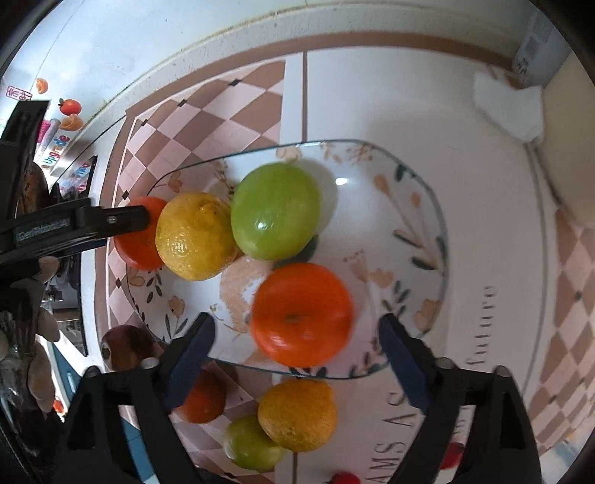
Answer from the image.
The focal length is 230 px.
Q: The small orange seen at (302, 309): how wide in centimetres?
A: 5.5 centimetres
Q: Hey, how wide's the green apple seen at (275, 204) in centimetres?
A: 5.1 centimetres
Q: How far into the scene is the yellow lemon-like fruit seen at (195, 242), counting from the camera in centimetres?
A: 12.9 centimetres
Q: what is distance of the green apple seen at (275, 204) to the camera
Use centimetres.
A: 11.8 centimetres
Q: Which of the floral plate or the small orange seen at (302, 309) is the shorter distance from the camera?
A: the small orange
